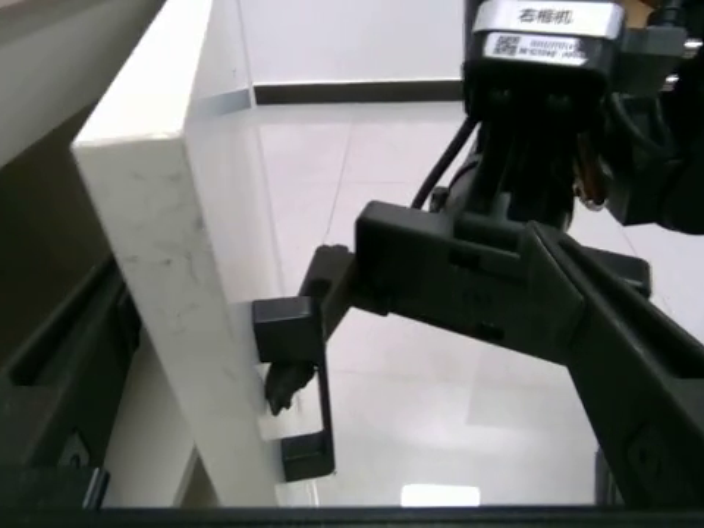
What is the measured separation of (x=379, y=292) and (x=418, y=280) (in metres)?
0.02

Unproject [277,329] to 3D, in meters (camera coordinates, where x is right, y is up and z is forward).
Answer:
(-0.023, -0.020, 0.144)

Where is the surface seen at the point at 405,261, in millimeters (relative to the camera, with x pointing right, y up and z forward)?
(20, 1, 192)

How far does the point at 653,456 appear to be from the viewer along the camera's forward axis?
0.09m

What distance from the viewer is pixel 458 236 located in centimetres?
18.3

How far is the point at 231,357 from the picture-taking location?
0.10m

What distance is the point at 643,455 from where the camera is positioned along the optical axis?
3.55 inches

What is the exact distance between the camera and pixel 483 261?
18.3cm

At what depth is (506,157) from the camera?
194mm

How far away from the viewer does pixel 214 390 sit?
0.333 ft

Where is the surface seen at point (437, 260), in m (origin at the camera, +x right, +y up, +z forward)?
(0.032, 0.001, 0.188)

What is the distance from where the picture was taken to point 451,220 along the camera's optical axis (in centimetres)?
19.0

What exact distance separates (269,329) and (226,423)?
3.9 centimetres

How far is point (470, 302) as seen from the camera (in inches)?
7.64
